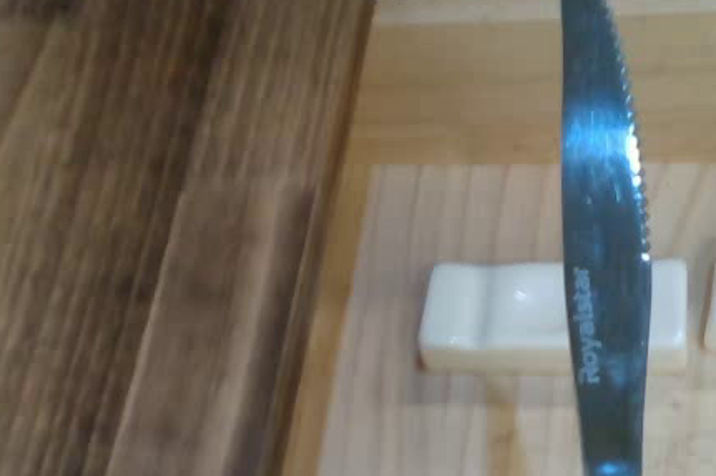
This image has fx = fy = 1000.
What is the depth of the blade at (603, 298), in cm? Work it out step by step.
Physical span ≈ 1.5 cm
Edge pixels: (565, 300), (649, 297)
Span in the image = sqrt((649 - 565)^2 + (300 - 297)^2) = 84 px
Depth = focal length * physical span / span in the image = 1000 * 1.5 / 84 = 17.9 cm
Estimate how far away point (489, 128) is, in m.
0.43
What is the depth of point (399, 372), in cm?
42.0
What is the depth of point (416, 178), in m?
0.46
